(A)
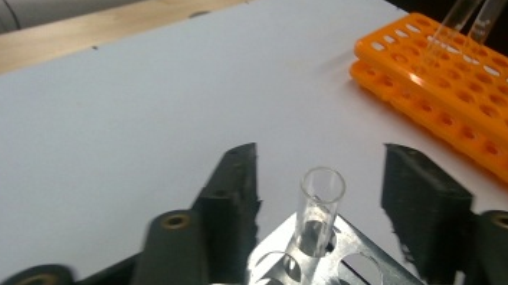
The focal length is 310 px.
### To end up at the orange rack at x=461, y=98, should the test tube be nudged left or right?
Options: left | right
right

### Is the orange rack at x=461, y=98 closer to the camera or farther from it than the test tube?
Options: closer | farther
farther

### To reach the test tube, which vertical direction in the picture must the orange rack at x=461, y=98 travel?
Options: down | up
down

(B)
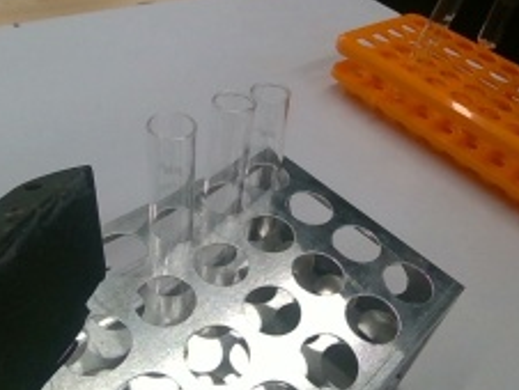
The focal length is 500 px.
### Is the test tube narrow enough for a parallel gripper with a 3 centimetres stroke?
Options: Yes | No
Yes

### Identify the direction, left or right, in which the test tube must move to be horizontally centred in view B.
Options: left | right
right

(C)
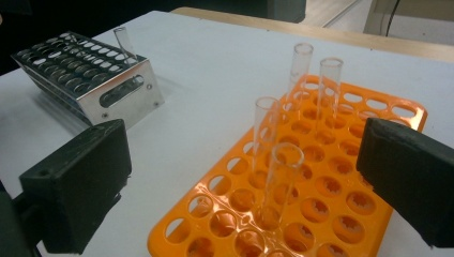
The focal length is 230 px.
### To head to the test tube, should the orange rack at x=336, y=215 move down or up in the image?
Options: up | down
up

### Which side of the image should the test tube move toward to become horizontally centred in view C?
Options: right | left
left

